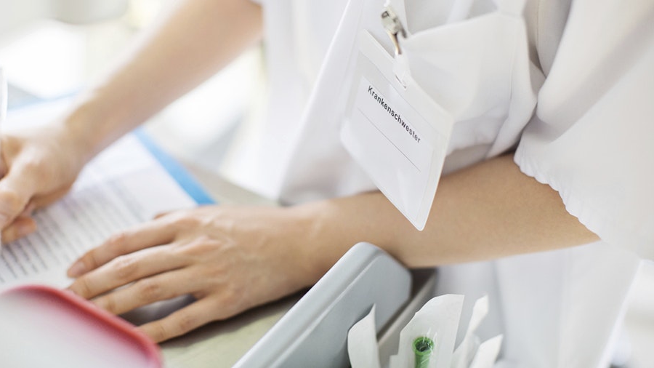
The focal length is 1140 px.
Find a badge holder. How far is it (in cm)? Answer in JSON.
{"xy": [395, 126], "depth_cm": 66.9}
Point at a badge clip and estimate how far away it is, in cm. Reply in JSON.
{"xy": [394, 36], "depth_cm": 65.0}
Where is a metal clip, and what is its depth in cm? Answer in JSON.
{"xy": [393, 28], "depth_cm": 64.9}
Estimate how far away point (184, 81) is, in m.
0.889
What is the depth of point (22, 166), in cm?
77.1
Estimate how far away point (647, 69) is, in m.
0.607
